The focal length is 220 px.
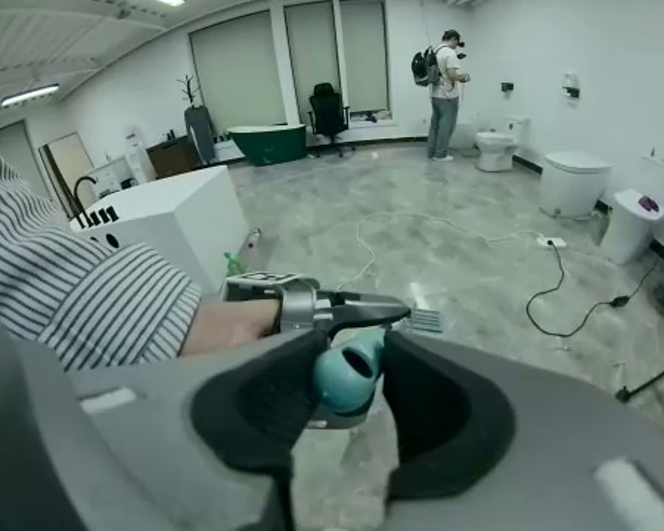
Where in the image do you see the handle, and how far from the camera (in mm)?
(347, 378), 98 mm

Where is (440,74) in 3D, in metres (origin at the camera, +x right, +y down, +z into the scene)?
(1.221, -2.150, 1.773)

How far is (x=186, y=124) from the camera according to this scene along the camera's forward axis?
2.885m

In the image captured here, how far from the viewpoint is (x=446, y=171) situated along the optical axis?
88.92 inches

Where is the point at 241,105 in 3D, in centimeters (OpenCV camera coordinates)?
(-172.5, -278.9, 325.6)

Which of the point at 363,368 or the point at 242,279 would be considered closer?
the point at 363,368

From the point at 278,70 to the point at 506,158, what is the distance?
3.834m

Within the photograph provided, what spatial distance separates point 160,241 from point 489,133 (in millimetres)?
3268

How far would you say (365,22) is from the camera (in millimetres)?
2316

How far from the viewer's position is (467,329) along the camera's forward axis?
901mm

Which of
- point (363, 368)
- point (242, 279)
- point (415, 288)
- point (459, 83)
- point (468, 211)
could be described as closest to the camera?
point (363, 368)

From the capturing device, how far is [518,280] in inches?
39.67

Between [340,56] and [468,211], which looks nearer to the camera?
[468,211]

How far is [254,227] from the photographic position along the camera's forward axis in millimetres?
1833

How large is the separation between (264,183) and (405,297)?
7.669 feet

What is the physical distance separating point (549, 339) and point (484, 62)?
3922 millimetres

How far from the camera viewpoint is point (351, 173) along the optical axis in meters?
2.541

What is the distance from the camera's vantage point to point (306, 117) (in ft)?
11.343
